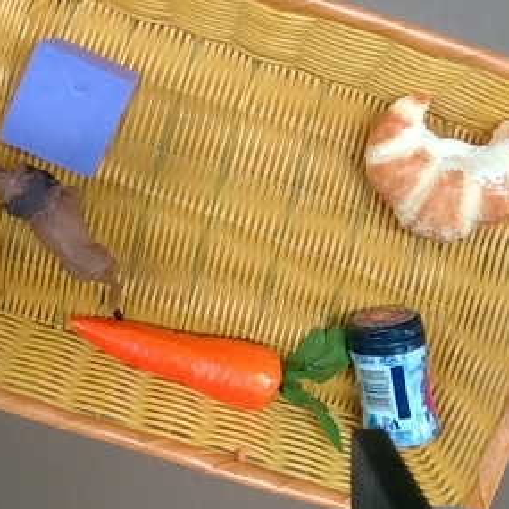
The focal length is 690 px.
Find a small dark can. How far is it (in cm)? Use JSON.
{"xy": [388, 336], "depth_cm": 42.4}
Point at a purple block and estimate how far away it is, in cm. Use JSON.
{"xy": [70, 104], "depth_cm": 39.4}
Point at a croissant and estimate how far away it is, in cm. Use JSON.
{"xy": [447, 186], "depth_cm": 40.6}
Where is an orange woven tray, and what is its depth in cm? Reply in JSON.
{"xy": [240, 220], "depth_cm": 46.4}
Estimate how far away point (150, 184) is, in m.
0.46
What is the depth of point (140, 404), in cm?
43.7
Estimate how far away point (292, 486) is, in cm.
41.8
